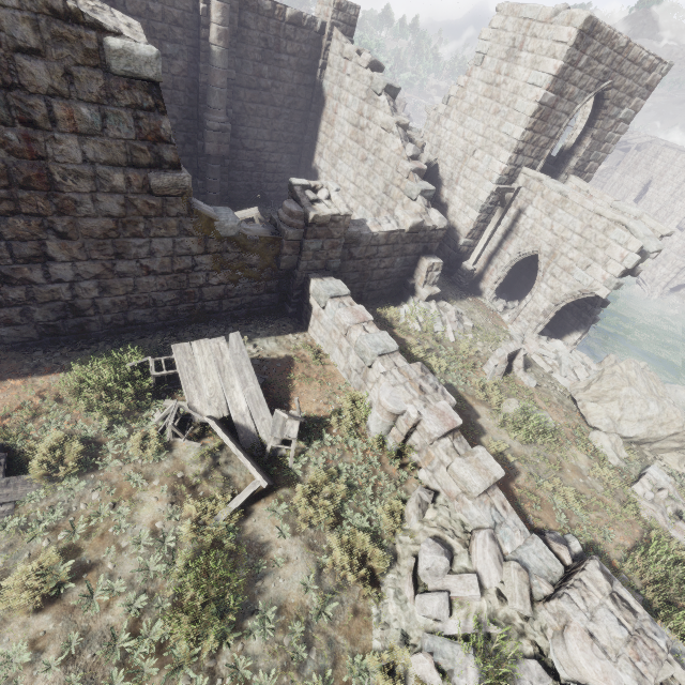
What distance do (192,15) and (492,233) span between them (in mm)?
13860

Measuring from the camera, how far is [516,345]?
36.0 ft

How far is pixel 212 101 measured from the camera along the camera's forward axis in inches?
534

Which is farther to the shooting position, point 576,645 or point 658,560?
point 658,560

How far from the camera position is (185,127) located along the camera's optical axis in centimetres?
1421

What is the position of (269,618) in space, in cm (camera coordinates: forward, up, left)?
(491, -395, 105)

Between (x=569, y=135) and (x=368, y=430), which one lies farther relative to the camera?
(x=569, y=135)

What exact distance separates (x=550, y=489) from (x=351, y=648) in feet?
18.6

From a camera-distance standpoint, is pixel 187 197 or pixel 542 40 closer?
pixel 187 197

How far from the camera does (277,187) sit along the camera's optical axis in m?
18.0

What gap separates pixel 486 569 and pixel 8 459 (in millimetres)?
8120

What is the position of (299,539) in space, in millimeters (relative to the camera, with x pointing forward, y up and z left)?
(5855, -3376, 741)

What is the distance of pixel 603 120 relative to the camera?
14.1 meters

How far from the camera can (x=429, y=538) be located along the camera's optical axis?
5.80 metres

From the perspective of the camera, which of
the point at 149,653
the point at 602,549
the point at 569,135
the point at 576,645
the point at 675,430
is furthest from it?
the point at 569,135

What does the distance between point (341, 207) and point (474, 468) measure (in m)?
7.14

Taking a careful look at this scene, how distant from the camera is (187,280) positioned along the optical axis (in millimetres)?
8508

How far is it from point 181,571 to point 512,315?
15.3 m

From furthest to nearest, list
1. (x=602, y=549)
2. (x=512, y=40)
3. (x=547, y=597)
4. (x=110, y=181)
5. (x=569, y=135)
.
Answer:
(x=569, y=135) → (x=512, y=40) → (x=602, y=549) → (x=110, y=181) → (x=547, y=597)

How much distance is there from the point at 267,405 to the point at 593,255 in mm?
12581

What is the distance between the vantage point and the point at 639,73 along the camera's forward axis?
13305mm

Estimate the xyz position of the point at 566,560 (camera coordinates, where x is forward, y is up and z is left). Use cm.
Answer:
(618, -393, -404)

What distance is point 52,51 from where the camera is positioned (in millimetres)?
4918
